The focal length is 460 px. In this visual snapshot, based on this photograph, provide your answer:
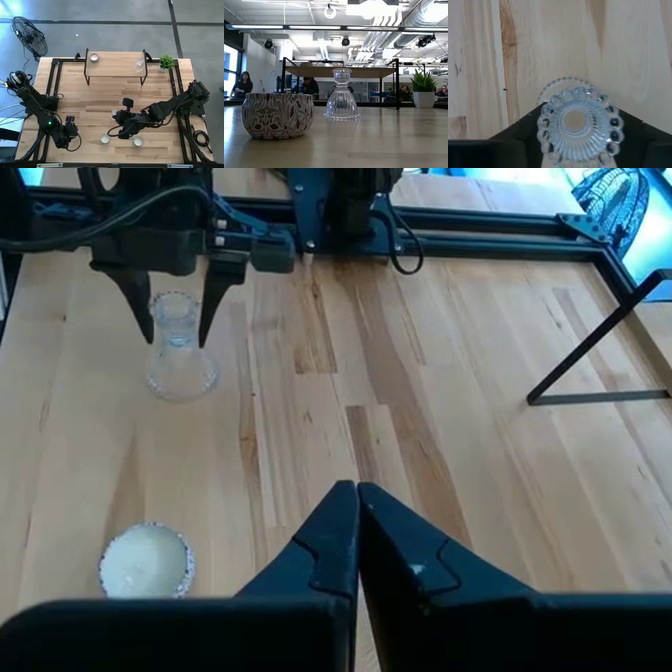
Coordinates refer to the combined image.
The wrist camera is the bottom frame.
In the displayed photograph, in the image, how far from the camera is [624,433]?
0.50m

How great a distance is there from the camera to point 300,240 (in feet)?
1.74

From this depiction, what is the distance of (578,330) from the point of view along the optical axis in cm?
56.9

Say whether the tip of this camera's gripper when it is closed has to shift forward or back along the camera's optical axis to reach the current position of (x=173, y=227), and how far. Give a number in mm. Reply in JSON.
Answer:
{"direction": "forward", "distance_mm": 163}

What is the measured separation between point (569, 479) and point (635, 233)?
1812 millimetres

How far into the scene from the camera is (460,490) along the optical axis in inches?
16.56

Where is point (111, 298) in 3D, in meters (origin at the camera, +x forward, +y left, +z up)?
(0.456, 0.231, 0.124)

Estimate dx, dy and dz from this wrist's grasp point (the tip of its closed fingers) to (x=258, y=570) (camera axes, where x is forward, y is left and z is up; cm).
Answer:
(24.0, 6.7, -9.8)

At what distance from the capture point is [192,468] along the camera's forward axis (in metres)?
0.38

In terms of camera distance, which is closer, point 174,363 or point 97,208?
point 97,208

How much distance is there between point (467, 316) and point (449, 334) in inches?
1.63

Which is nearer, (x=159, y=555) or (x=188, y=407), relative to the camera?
(x=159, y=555)

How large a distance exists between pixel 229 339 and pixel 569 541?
14.70 inches

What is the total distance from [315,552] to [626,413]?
549mm

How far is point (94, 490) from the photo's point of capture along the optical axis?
0.35 metres

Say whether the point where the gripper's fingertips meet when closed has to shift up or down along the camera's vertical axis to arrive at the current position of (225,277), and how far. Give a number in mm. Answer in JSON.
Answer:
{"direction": "up", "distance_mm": 125}

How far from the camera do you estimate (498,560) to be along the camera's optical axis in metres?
0.39

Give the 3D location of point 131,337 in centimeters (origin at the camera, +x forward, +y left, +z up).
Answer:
(43.8, 20.0, 8.2)

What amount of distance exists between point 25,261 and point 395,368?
403 millimetres

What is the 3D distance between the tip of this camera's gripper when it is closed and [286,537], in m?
0.27

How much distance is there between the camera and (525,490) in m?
0.43

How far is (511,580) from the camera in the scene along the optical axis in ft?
0.21

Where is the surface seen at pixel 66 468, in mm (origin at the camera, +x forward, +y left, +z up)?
(359, 219, -39)

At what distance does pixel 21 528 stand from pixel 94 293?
0.810ft

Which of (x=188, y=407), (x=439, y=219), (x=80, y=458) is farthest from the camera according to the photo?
(x=439, y=219)

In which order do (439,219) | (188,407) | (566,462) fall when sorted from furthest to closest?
(439,219) > (566,462) > (188,407)
